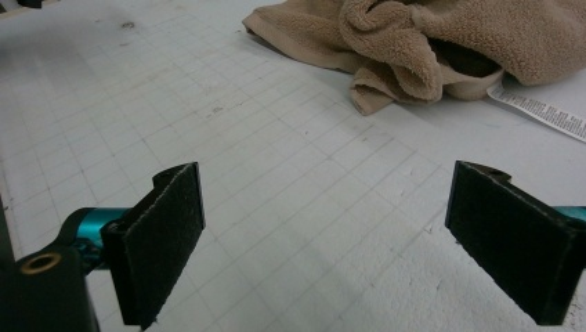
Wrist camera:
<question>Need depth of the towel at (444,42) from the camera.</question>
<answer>About 21.8 centimeters from the camera.</answer>
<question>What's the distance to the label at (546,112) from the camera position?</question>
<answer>It's 22.8 centimeters away.</answer>
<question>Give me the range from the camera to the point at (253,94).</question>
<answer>About 26.6 centimeters.</answer>
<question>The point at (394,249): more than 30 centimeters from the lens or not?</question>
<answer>Nope.</answer>
